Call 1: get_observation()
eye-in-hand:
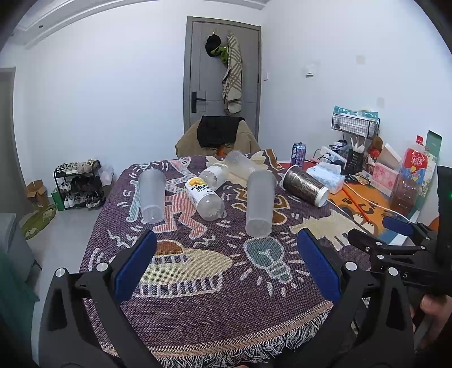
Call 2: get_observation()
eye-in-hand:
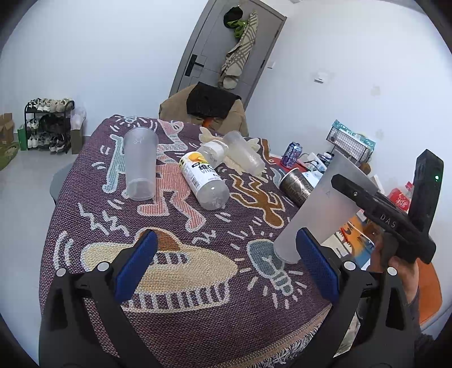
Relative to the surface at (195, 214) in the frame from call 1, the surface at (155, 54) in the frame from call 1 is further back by 91.4 cm.
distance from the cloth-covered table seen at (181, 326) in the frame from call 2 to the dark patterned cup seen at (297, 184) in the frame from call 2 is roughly 44.6 cm
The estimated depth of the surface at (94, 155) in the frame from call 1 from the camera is 153.8 cm.
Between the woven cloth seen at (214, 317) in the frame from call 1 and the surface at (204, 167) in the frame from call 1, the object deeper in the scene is the surface at (204, 167) in the frame from call 1.
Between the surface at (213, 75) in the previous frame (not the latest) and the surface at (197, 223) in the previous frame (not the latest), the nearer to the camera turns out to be the surface at (197, 223) in the previous frame (not the latest).
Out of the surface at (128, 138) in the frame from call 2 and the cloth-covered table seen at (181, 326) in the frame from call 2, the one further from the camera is the surface at (128, 138) in the frame from call 2.
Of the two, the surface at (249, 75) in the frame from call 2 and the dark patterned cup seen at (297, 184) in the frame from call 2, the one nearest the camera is the dark patterned cup seen at (297, 184) in the frame from call 2.
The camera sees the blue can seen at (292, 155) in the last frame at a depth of 71.1 cm.
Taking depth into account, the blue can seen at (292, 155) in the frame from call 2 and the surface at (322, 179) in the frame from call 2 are 53.3 cm apart.
